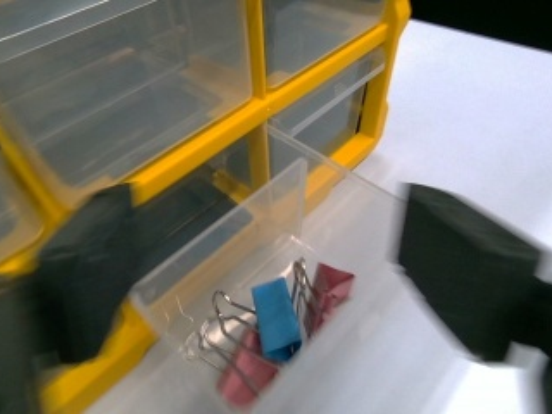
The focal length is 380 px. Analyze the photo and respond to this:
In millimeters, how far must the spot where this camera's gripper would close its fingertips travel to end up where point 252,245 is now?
112

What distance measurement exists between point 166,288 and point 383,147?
0.258m

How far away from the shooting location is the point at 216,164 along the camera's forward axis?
233 mm

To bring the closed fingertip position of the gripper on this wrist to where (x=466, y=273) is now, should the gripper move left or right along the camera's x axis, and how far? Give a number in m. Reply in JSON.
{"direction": "right", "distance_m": 0.037}

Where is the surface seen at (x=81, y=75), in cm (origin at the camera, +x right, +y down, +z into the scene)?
(-6.9, -4.7, 12.7)

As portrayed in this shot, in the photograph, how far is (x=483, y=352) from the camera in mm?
75

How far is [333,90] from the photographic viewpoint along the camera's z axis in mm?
247

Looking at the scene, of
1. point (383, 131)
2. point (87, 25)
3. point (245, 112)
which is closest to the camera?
point (87, 25)

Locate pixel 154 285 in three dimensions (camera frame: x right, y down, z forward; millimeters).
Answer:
(-54, 34, 160)

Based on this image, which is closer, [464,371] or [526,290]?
[526,290]

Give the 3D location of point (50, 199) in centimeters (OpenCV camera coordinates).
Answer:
(-8.9, -0.3, 14.0)

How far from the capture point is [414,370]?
0.226 meters

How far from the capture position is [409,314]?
0.814ft

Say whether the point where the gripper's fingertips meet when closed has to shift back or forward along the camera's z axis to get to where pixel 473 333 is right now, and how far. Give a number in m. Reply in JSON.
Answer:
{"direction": "back", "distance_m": 0.037}

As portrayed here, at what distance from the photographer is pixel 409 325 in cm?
24.4

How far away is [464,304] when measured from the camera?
0.077 meters

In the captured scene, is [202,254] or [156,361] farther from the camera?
[156,361]

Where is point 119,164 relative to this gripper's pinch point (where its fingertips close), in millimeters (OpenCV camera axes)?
(-69, -21, 47)

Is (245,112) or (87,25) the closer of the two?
(87,25)

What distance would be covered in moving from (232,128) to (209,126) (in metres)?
0.012

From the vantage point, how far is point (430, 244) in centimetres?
8.6

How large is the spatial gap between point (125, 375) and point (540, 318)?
8.75 inches

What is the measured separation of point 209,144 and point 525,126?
330mm

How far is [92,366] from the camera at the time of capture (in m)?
0.204

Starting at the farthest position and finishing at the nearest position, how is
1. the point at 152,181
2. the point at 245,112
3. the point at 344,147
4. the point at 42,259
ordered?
the point at 344,147
the point at 245,112
the point at 152,181
the point at 42,259

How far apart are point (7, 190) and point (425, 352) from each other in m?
0.233

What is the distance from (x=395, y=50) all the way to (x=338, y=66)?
6.7 centimetres
